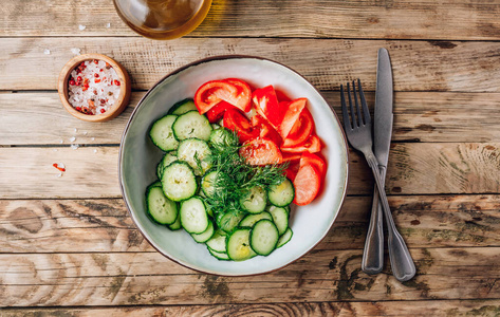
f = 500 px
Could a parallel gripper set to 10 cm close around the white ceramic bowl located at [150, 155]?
no
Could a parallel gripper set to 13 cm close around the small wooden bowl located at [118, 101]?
yes
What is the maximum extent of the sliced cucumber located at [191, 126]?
3.6 cm
